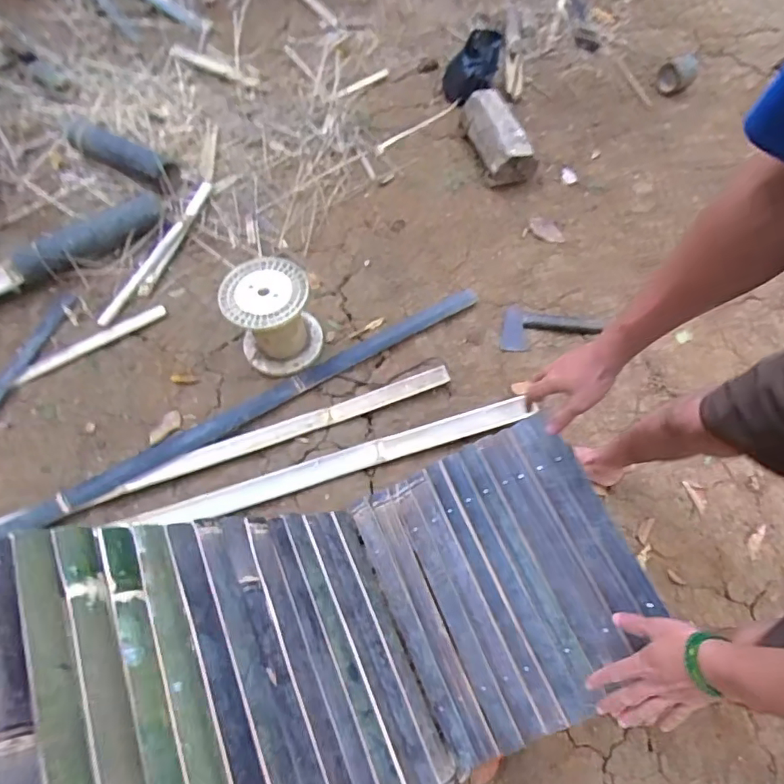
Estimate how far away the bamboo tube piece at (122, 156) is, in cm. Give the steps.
Edges: (66, 127), (177, 181)
Actual size: about 35.4 cm
Size in pixels = sqrt((177 - 66)^2 + (181 - 127)^2) = 123 px
Focal length: about 520 px
Distance from the camera = focal length * actual size / size in pixels = 520 * 35.4 / 123 = 149.7 cm
